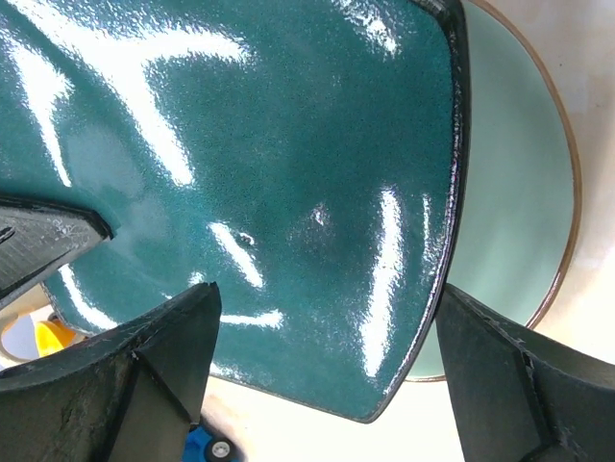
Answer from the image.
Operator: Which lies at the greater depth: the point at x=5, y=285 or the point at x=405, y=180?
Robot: That's the point at x=5, y=285.
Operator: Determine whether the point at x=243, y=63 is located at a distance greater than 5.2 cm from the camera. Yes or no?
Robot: Yes.
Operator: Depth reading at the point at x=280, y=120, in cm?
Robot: Close to 12.8 cm.
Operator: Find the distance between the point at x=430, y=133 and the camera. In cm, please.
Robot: I'd say 11.1 cm.
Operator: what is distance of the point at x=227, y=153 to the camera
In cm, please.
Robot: 14.3 cm or so.
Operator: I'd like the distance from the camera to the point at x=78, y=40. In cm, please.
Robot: Approximately 13.9 cm.
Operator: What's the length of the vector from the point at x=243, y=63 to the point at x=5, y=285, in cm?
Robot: Approximately 15.4 cm.
